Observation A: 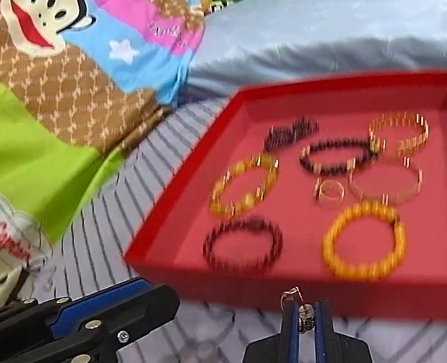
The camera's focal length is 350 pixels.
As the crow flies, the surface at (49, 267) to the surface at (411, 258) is 37.7 cm.
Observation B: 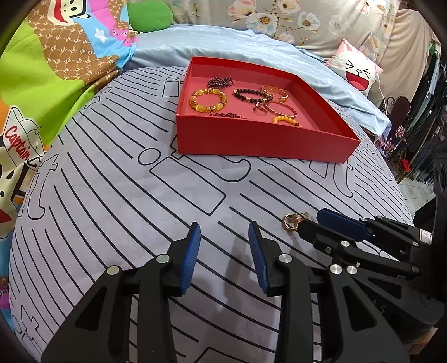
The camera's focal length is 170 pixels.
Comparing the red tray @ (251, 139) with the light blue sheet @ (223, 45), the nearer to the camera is the red tray.
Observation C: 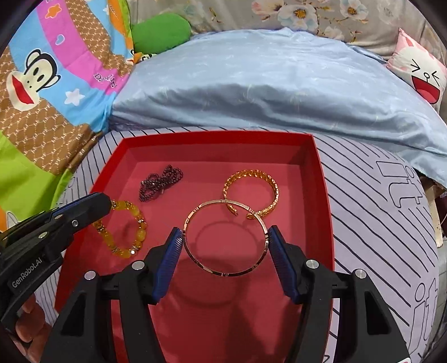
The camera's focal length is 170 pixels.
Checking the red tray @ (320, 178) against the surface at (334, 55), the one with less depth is the red tray @ (320, 178).
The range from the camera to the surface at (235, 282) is 13.2 cm.
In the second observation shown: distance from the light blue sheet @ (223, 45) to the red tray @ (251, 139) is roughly 50.9 cm
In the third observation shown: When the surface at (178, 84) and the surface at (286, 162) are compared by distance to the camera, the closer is the surface at (286, 162).
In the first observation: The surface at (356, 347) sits 8.2 cm from the camera.
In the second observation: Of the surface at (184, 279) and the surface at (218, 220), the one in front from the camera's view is the surface at (184, 279).
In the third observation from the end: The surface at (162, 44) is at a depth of 65.5 cm.
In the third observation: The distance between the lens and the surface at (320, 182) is 12.8 cm.
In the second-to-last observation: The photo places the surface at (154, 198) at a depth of 14.3 cm.
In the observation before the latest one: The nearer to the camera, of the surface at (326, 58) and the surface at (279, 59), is the surface at (279, 59).
